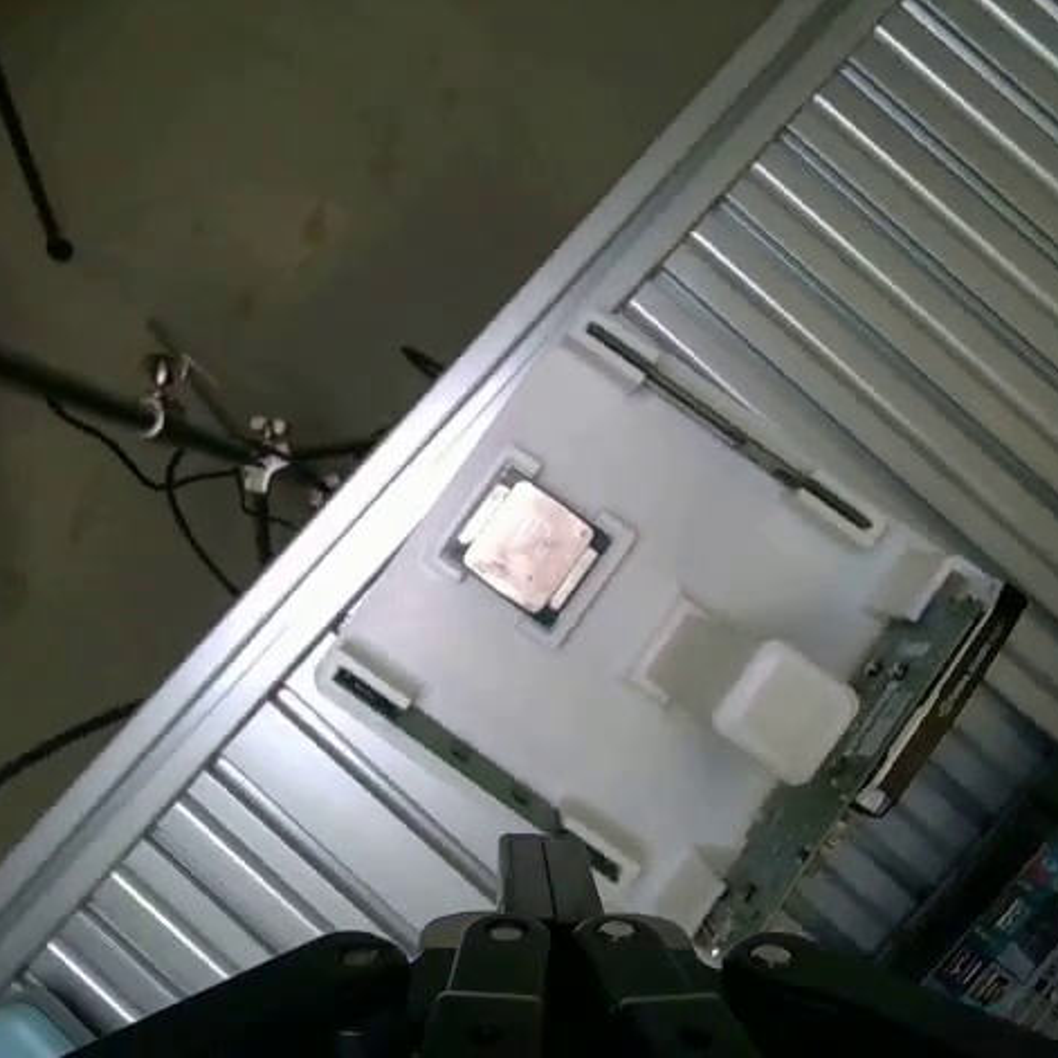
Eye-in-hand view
- the square silver processor chip width: 48 millimeters
